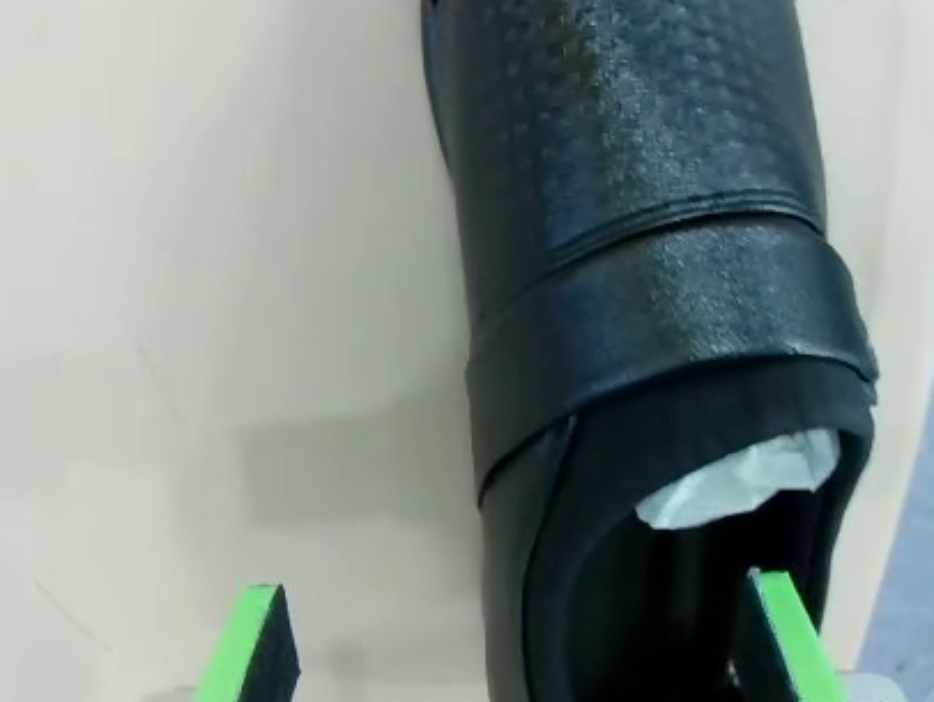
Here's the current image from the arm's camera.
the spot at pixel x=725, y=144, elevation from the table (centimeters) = 7.4
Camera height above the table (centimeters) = 19.9
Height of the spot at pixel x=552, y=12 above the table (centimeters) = 4.9
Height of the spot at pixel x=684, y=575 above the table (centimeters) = 6.7
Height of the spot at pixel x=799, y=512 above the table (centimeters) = 7.4
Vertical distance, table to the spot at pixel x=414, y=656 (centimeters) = 0.0
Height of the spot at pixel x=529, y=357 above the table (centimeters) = 7.5
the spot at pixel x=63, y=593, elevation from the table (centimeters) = 0.0
